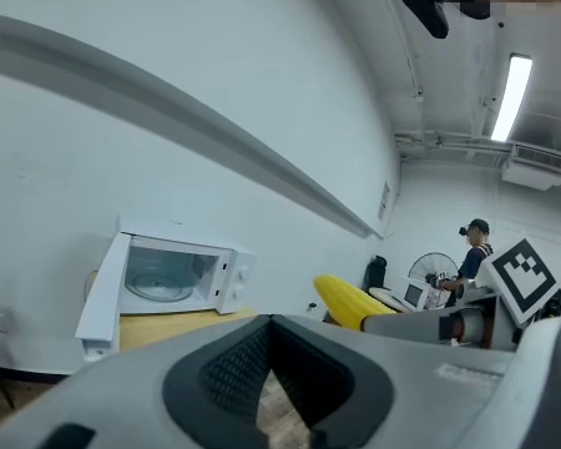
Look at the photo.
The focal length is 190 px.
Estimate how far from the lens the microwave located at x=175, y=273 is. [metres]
0.72 m
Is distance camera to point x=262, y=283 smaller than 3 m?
yep
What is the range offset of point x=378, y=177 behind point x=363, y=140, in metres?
0.53 m
